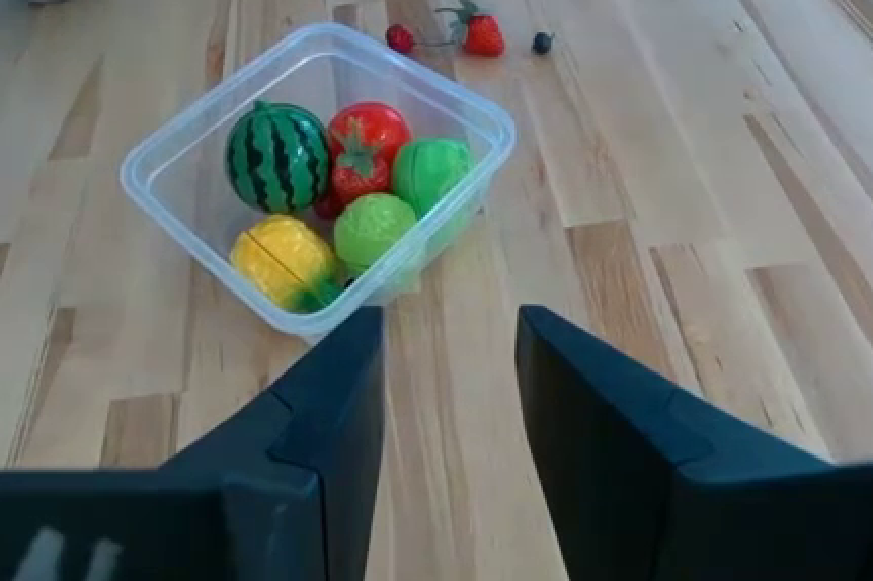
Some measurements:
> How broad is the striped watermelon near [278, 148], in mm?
57 millimeters
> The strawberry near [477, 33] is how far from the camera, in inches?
19.7 inches
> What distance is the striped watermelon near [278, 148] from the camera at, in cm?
37.2 centimeters
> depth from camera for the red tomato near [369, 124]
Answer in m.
0.388 meters
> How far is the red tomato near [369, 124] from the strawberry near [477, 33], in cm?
15.8 centimeters
